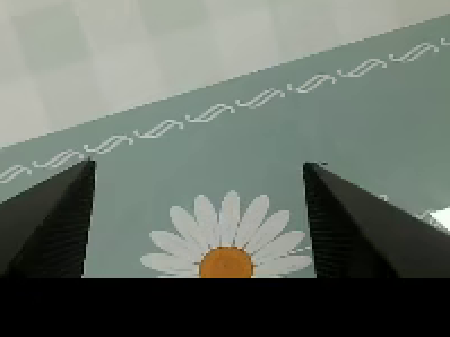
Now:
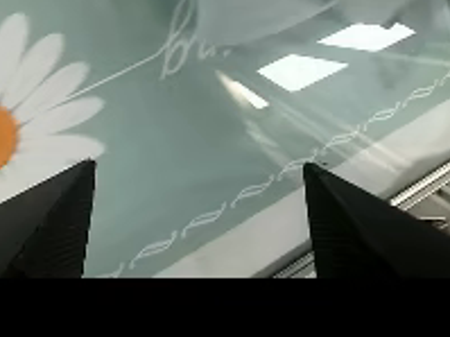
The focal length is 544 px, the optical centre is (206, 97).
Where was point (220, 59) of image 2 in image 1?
hidden
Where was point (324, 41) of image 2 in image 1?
out of view
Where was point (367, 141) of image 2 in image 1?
out of view
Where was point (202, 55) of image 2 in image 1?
hidden
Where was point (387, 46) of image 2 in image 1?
out of view
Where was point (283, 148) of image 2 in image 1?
out of view
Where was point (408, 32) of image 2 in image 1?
out of view
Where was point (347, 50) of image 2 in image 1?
out of view
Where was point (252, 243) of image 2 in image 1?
out of view
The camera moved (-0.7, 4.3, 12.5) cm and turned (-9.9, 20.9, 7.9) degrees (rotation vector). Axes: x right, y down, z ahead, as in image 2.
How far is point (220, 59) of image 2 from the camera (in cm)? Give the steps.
In image 1: hidden, so can't triangulate
Depth by eye ~ 29.9 cm
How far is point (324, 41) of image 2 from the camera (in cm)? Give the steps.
In image 1: out of view, so can't triangulate
Depth by eye ~ 32.7 cm
